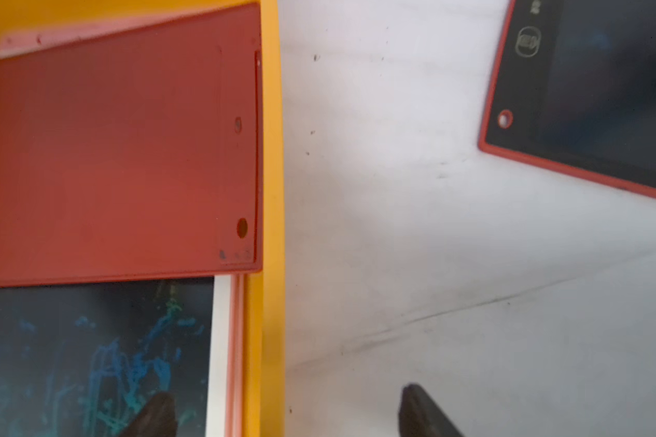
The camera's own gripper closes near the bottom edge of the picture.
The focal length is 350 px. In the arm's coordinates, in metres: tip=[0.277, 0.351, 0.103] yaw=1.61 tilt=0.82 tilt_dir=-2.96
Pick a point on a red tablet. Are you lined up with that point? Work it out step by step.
Red tablet: at (642, 90)
Going straight down, the gripper lands at: (288, 414)
Error right in the picture ≈ 0.188 m
Error up in the picture ≈ 0.145 m
Picture right, in the arm's axes = (cos(yaw), sin(yaw)) = (cos(1.61), sin(1.61)) = (-0.039, 0.999)
Picture up, in the arm's axes = (-sin(yaw), cos(yaw)) = (-0.999, -0.039)
Move = error right * picture right + error up * picture up = 0.188 * (-0.039, 0.999) + 0.145 * (-0.999, -0.039) = (-0.152, 0.182) m
Target = tip + move = (0.277, 0.351) + (-0.152, 0.182) = (0.125, 0.533) m
Length of the move = sqrt((-0.152)^2 + 0.182^2) = 0.237 m
Lined up (within 0.02 m)? 0.237 >= 0.02, so no
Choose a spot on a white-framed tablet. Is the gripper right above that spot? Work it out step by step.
White-framed tablet: at (37, 370)
Going straight down, the gripper lands at: (288, 414)
Error right in the picture ≈ -0.136 m
Error up in the picture ≈ 0.006 m
Picture right, in the arm's axes = (cos(yaw), sin(yaw)) = (cos(1.61), sin(1.61)) = (-0.039, 0.999)
Picture up, in the arm's axes = (-sin(yaw), cos(yaw)) = (-0.999, -0.039)
Move = error right * picture right + error up * picture up = -0.136 * (-0.039, 0.999) + 0.006 * (-0.999, -0.039) = (-0.001, -0.136) m
Target = tip + move = (0.277, 0.351) + (-0.001, -0.136) = (0.276, 0.215) m
Length of the move = sqrt((-0.001)^2 + (-0.136)^2) = 0.136 m
Lined up (within 0.02 m)? 0.136 >= 0.02, so no
